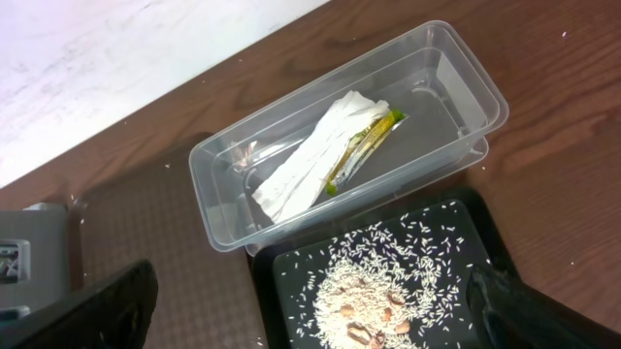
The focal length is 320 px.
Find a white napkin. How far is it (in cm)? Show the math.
Position in the image: (285, 195)
Endpoints: (268, 215), (370, 99)
Span in pixels = √((370 − 268)² + (215 − 99)²) = 154 px
True span ≈ 19.6 cm
Distance from the camera = focal length × true span ÷ span in pixels = 320 × 19.6 ÷ 154 = 40.7 cm
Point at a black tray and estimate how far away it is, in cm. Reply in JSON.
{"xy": [467, 216], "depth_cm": 35.6}
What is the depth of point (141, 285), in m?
0.09
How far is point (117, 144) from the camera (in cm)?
54.6
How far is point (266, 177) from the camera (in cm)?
43.8
